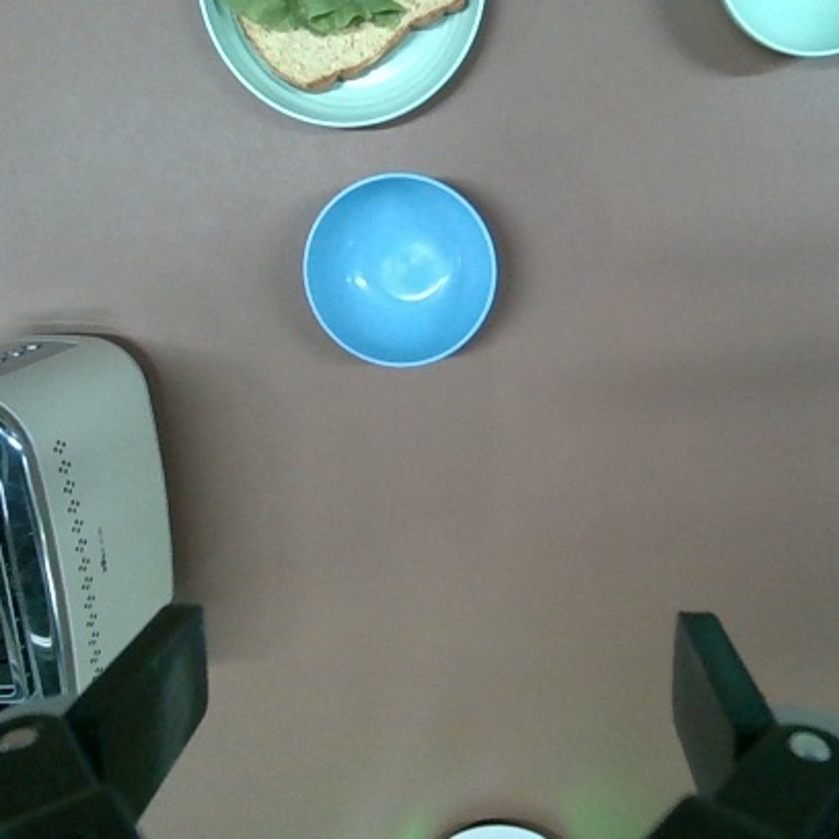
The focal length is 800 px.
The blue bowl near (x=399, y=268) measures 13.7 cm across.
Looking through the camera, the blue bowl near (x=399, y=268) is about 60.0 cm away.
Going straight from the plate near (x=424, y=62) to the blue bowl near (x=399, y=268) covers 14.9 cm.
